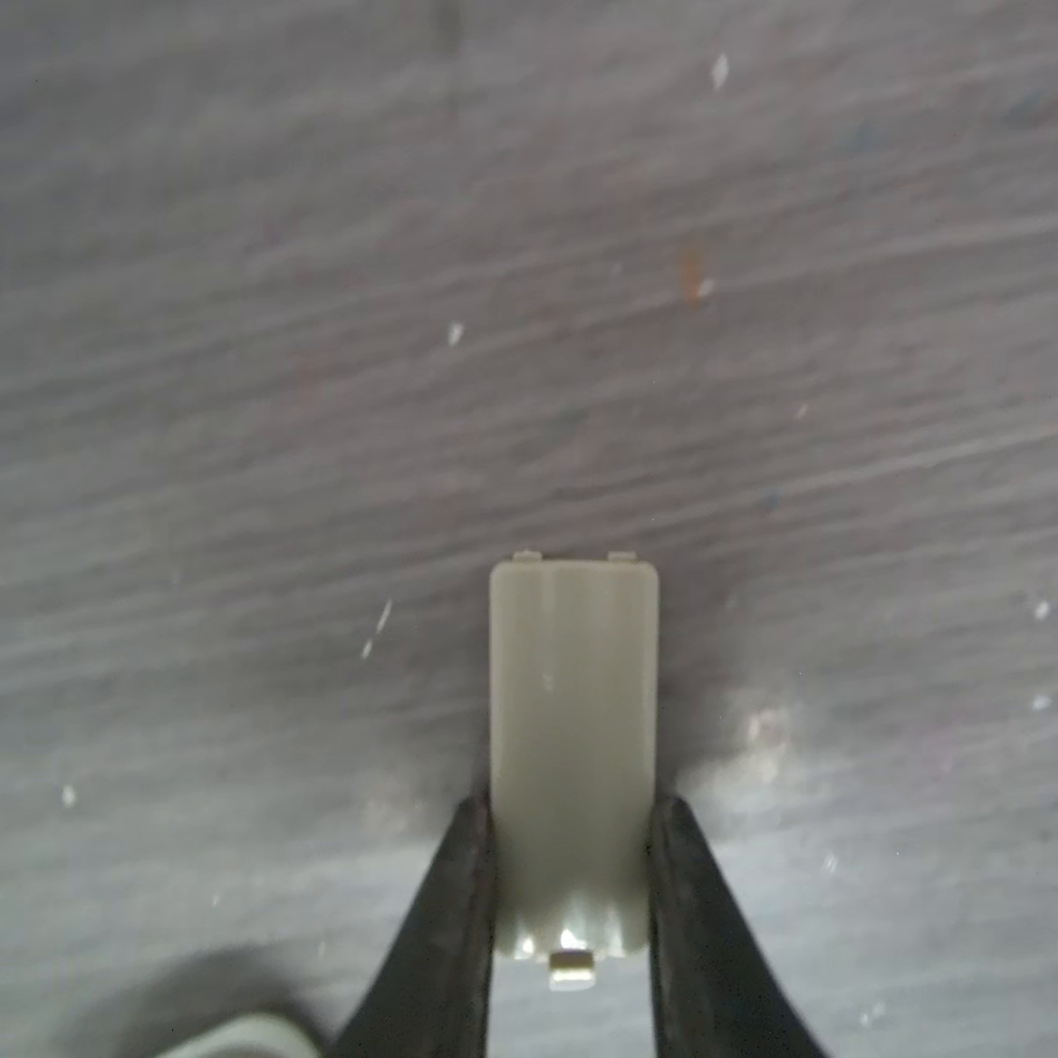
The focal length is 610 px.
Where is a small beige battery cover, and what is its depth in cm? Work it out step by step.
Pixel: (572, 610)
Endpoints: (574, 560), (574, 988)
Size in pixels = 988 - 560 = 428 px
Real size: about 5.9 cm
Distance from the camera = focal length * real size / size in pixels = 610 * 5.9 / 428 = 8.4 cm
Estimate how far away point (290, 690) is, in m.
0.09
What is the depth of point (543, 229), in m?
0.08
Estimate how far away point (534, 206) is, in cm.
7.8
